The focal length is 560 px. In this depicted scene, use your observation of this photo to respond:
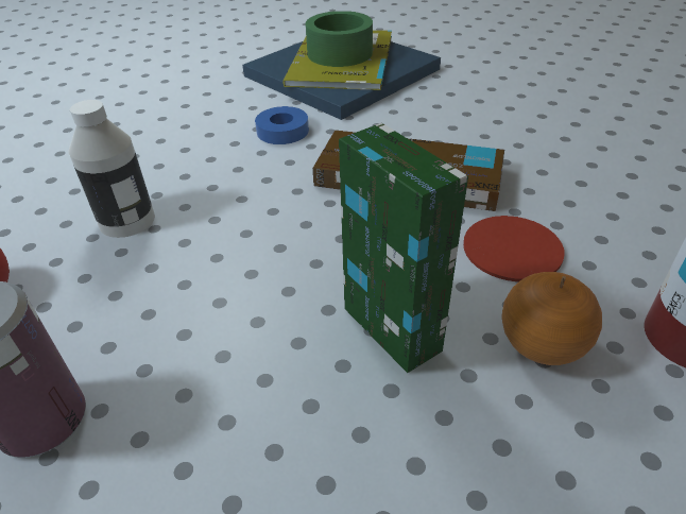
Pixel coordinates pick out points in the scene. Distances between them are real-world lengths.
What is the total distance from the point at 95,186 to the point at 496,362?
1.364ft

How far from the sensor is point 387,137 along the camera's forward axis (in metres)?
0.390

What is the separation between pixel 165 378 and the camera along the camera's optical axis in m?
0.455

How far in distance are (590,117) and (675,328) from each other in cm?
41.7

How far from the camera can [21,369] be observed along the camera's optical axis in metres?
0.356

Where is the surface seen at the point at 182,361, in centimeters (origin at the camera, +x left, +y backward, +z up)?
(13.6, -46.8, -8.8)

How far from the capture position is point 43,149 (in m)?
0.741

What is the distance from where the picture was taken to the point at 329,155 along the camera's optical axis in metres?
0.659

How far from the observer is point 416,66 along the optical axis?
0.859 metres

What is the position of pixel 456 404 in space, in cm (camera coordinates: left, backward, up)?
(-8.8, -43.0, -11.4)

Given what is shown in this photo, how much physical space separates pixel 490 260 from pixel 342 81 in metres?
0.390

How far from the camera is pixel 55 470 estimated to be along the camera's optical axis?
1.302 feet

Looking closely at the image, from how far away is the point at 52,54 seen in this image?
0.990 metres

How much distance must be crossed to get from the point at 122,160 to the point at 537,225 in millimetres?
428

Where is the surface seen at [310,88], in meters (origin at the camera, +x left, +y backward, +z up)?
(0.047, -0.810, 0.245)

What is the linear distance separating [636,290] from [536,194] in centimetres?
16.4

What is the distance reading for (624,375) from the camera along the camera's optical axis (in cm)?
44.6
